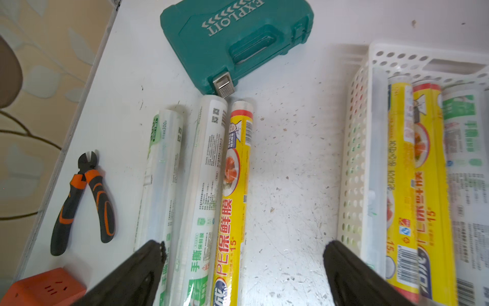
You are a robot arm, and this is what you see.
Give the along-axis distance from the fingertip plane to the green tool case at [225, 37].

The green tool case at [225, 37] is 11.4 in ahead.

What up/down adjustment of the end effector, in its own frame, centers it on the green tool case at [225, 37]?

For the arm to point straight at the green tool case at [225, 37], its up/down shift in the gripper's frame is 4.8 in up.

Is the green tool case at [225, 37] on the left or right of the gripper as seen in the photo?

The green tool case at [225, 37]? left.

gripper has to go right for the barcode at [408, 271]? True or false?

True.

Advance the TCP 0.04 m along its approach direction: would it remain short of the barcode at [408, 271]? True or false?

True.

